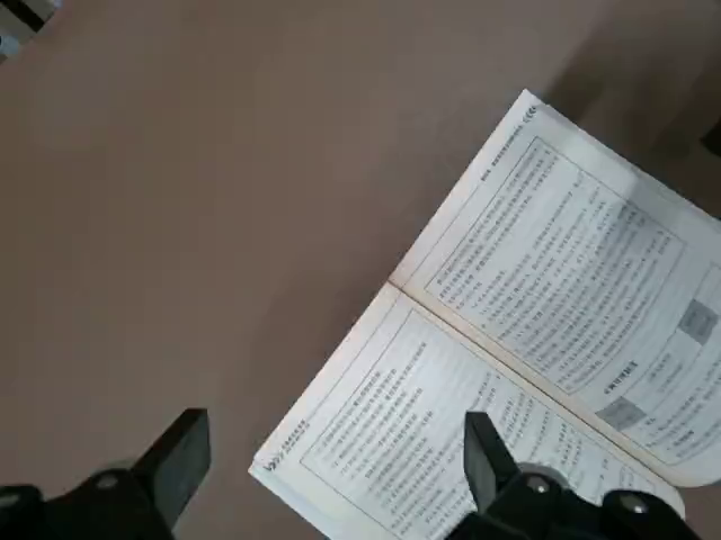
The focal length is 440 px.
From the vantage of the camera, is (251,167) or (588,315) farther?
(251,167)

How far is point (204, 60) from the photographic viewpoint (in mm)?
323

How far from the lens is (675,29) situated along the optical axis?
1.056ft

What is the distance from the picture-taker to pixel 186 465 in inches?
4.88

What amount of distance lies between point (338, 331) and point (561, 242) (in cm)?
16.4

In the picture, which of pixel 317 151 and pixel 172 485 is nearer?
pixel 172 485

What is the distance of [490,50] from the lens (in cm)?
32.2

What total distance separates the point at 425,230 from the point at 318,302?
9.0 cm

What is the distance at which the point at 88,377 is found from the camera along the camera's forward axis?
0.306 metres

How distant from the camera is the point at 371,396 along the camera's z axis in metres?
0.260

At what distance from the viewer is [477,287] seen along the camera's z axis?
0.289 m

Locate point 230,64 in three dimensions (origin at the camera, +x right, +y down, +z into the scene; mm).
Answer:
(-98, -157, 323)

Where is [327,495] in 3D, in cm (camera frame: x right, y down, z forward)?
(-2.2, 13.9, 27.4)

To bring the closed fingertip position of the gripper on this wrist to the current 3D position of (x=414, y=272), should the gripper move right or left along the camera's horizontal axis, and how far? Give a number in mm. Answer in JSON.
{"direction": "right", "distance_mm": 43}

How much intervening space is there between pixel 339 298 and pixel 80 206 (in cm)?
20.1

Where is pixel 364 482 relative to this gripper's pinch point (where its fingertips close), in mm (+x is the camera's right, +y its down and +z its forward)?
(10, 77, 113)

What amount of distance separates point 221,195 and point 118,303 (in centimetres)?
10.6

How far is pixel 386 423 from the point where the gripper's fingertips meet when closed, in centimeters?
11.5

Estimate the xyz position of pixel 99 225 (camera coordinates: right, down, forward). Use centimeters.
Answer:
(-19.0, -3.7, 31.4)

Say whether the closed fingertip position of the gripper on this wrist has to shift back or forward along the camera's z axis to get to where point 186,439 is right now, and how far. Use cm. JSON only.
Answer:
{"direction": "back", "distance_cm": 3.3}

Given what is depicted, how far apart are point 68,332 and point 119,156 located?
13.2 centimetres

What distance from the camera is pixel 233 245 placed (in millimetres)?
313

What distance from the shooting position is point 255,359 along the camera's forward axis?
30.7 centimetres

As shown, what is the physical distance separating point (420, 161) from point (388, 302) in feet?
0.359

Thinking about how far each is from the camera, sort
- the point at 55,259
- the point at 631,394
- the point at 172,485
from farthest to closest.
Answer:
the point at 55,259 > the point at 631,394 > the point at 172,485

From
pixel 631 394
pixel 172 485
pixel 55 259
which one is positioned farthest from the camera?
pixel 55 259
